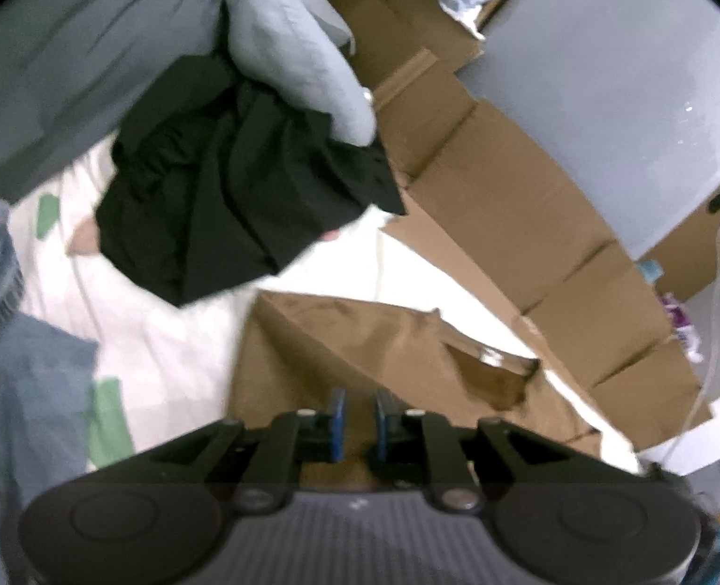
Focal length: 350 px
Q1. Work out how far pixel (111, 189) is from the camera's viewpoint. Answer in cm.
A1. Approx. 24.5 centimeters

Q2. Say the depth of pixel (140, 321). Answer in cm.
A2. Approx. 22.7 centimeters

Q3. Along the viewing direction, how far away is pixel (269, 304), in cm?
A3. Approx. 26.2 centimeters

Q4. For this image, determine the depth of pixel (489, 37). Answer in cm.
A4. Approx. 40.0 centimeters

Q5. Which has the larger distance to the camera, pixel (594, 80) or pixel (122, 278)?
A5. Pixel (594, 80)

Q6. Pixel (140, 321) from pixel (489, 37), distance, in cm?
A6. Approx. 58.6 centimeters

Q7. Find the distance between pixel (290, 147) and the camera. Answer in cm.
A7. Approx. 27.9 centimeters

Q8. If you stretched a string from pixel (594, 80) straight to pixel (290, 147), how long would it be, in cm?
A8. Approx. 45.7 centimeters

